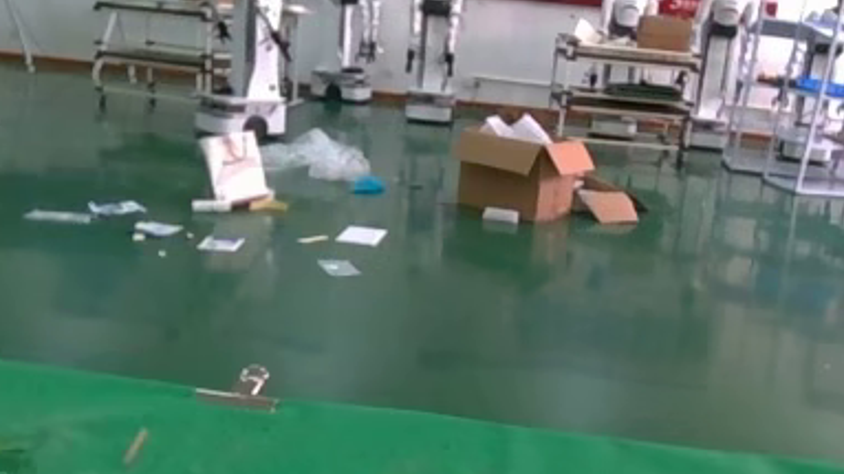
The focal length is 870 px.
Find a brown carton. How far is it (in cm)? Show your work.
Location: (507, 173)
Opposite edges: (460, 169), (576, 184)
Size in the image = √((576 - 460)² + (184 - 169)²) = 117 px
Physical size ≈ 58.6 cm
Distance from the camera = focal length · physical size / size in the image = 870 · 58.6 / 117 = 435.7 cm
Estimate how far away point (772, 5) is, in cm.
681.4
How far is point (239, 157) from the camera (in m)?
3.926
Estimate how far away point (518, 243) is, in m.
4.130
